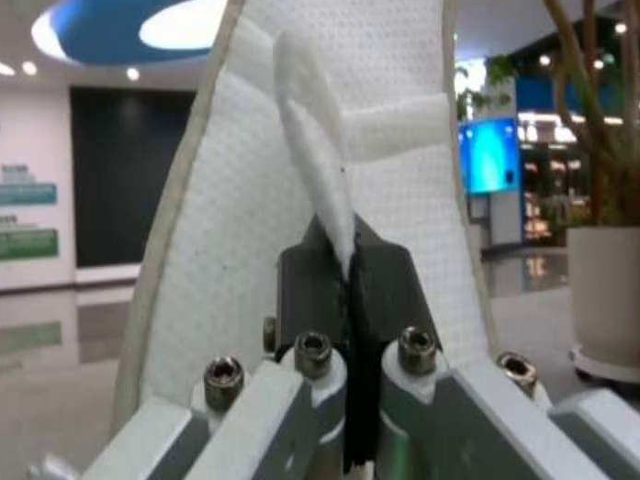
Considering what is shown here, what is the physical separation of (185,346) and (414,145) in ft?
0.360

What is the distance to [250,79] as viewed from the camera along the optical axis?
18.1cm

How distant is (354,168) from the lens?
0.175 m

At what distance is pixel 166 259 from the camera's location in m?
0.157

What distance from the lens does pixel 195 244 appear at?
0.519 feet

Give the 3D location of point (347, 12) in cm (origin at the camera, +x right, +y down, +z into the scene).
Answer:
(1.2, -7.7, 19.6)

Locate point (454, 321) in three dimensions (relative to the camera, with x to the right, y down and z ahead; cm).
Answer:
(4.9, 2.3, 16.6)

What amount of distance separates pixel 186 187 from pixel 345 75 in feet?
0.245

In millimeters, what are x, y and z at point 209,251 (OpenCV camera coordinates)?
(-40, 3, 158)

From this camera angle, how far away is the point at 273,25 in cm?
19.2

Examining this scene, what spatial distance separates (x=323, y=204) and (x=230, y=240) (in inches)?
1.91

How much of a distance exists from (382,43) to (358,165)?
4.9 cm

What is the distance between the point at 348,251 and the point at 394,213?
0.056m

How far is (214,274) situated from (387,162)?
0.252ft

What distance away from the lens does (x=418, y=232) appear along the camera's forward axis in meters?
0.172

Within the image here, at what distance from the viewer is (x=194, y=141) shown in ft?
0.573

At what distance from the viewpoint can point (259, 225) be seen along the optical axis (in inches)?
6.34

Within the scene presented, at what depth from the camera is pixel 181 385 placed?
0.143 metres
